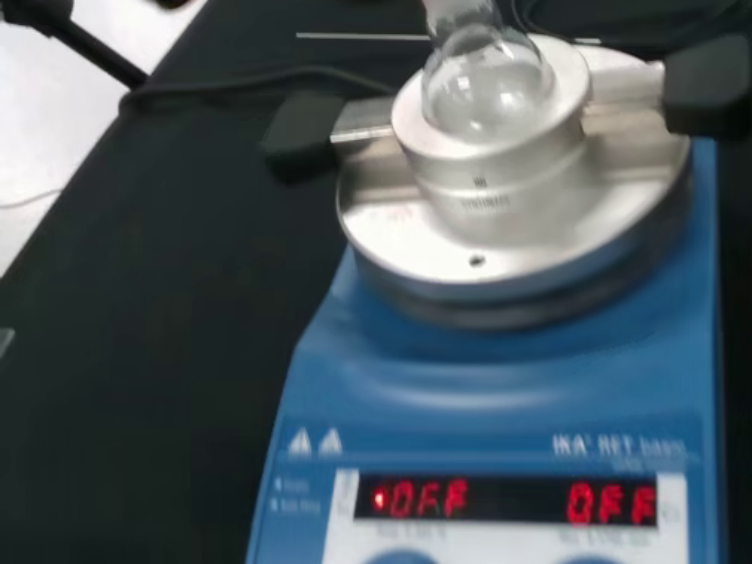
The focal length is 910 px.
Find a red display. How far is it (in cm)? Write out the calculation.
Location: (508, 499)
Opposite edges: (358, 497), (656, 502)
Apparent span = √((656 − 358)² + (502 − 497)²) = 298 px
True span ≈ 10.2 cm
Depth = focal length × true span / apparent span = 910 × 10.2 / 298 = 31.1 cm
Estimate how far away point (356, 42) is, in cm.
65.3
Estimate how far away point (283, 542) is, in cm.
31.8
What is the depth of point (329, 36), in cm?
66.8
